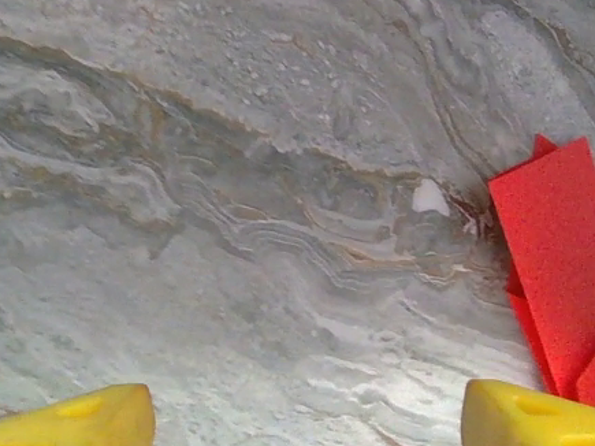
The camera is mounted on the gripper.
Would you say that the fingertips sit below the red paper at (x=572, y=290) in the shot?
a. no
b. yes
b
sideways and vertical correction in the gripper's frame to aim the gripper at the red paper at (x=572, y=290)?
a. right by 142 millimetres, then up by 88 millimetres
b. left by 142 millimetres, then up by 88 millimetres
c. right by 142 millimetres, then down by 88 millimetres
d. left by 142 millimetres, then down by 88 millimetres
c
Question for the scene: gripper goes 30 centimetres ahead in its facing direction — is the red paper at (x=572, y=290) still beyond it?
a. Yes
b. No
b
